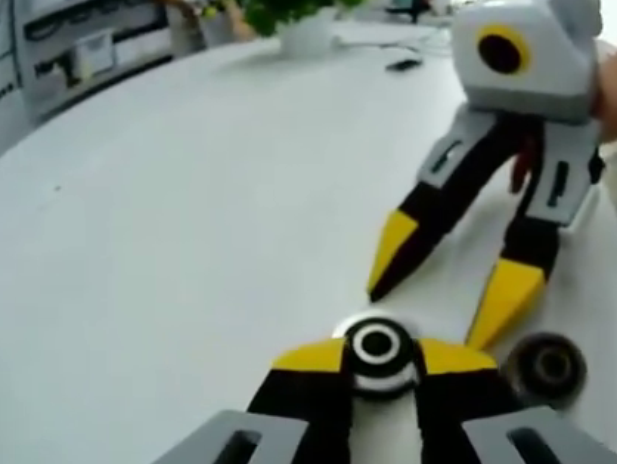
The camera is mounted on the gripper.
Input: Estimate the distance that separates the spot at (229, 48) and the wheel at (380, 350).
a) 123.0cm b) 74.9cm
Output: a)
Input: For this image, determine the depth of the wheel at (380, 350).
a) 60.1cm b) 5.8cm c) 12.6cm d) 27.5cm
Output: c)
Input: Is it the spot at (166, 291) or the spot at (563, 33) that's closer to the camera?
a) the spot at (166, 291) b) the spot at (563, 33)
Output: b)
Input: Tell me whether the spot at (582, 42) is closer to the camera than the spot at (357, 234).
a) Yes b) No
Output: a)
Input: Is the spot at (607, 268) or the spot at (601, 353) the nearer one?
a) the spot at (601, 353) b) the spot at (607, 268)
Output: a)
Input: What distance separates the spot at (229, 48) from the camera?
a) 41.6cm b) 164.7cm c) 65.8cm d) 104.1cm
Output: d)
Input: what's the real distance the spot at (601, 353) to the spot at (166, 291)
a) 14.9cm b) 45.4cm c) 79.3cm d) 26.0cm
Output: d)
